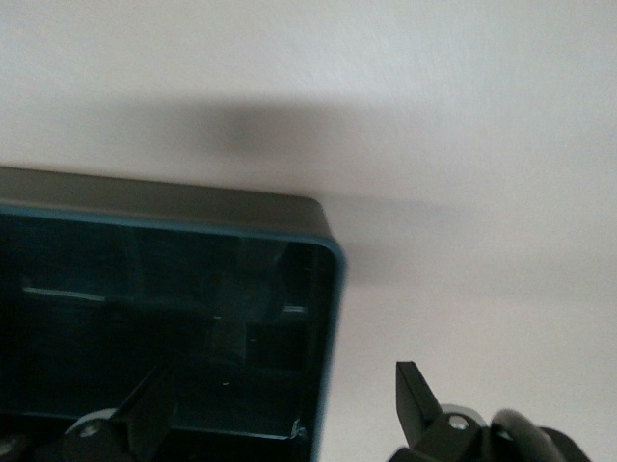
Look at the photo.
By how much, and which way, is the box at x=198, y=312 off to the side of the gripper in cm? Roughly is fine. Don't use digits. Left: seven centimetres.
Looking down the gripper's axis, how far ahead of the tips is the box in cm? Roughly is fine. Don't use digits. Eleven centimetres.
